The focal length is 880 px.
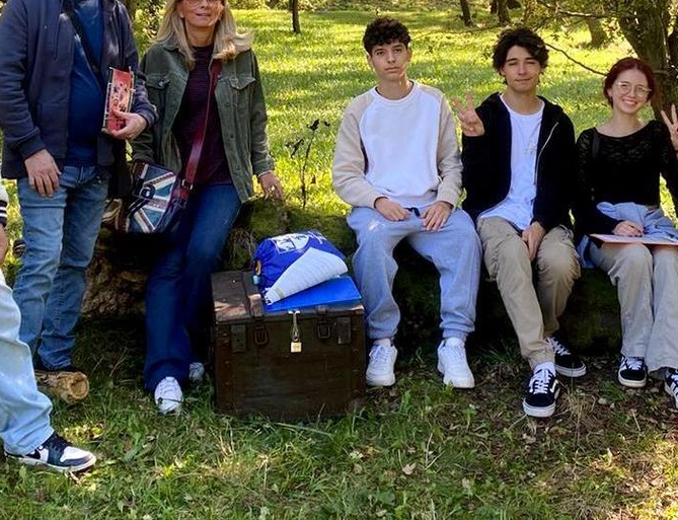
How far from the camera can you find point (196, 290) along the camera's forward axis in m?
4.57

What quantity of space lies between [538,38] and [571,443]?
205 centimetres

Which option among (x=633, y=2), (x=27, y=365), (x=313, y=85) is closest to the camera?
(x=27, y=365)

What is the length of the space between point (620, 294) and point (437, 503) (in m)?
1.48

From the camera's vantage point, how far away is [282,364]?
409cm

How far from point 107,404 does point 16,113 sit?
1.45 meters

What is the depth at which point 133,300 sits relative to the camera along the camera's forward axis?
496 centimetres

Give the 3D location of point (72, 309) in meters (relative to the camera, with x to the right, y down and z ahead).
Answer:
(-1.31, 0.24, 4.29)

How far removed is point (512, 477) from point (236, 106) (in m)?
2.23

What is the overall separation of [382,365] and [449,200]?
928 millimetres

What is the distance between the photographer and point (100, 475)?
3653 mm

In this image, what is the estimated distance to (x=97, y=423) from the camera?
4.07 meters

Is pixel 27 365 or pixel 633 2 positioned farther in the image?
pixel 633 2

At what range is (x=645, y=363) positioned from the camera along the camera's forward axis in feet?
14.2

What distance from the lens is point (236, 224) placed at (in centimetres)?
493

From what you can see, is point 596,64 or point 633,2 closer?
point 633,2

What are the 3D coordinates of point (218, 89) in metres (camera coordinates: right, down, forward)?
(-0.61, -0.87, 4.41)

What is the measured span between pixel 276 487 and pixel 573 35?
3.63 m

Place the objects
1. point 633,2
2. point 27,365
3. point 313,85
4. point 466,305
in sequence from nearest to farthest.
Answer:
point 27,365 < point 466,305 < point 633,2 < point 313,85

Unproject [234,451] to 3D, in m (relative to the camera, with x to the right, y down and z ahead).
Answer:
(-0.45, 0.83, 3.84)

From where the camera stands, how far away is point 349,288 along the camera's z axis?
14.0 ft

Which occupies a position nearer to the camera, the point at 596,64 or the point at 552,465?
the point at 552,465

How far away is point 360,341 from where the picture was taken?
163 inches
